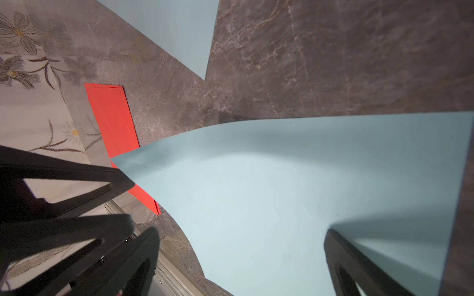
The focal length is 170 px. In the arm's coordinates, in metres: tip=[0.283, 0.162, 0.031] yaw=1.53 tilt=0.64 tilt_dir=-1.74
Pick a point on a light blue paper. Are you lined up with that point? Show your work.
Light blue paper: at (254, 184)
Where the gripper would land, going straight down: (264, 210)
Gap right in the image ≈ -0.010 m
Gap up in the image ≈ 0.017 m
Image right, in the arm's axes = (cos(yaw), sin(yaw)) = (cos(1.53), sin(1.53)) = (0.041, 0.999)
Image up, in the arm's axes = (-sin(yaw), cos(yaw)) = (-0.999, 0.041)
Move = gap right * image right + gap up * image up = -0.010 * (0.041, 0.999) + 0.017 * (-0.999, 0.041) = (-0.017, -0.009) m
New position = tip + move = (0.283, 0.162) + (-0.017, -0.009) = (0.266, 0.153) m
Distance to move = sqrt((-0.017)^2 + (-0.009)^2) = 0.019 m
Lined up (within 0.02 m)? 0.019 < 0.02, so yes
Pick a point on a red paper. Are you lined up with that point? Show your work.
Red paper: at (107, 100)
Where the gripper would land, going straight down: (264, 210)
Gap right in the image ≈ -0.278 m
Gap up in the image ≈ 0.044 m
Image right, in the arm's axes = (cos(yaw), sin(yaw)) = (cos(1.53), sin(1.53)) = (0.041, 0.999)
Image up, in the arm's axes = (-sin(yaw), cos(yaw)) = (-0.999, 0.041)
Move = gap right * image right + gap up * image up = -0.278 * (0.041, 0.999) + 0.044 * (-0.999, 0.041) = (-0.055, -0.276) m
New position = tip + move = (0.283, 0.162) + (-0.055, -0.276) = (0.228, -0.114) m
Distance to move = sqrt((-0.055)^2 + (-0.276)^2) = 0.281 m
Lined up (within 0.02 m)? 0.281 >= 0.02, so no
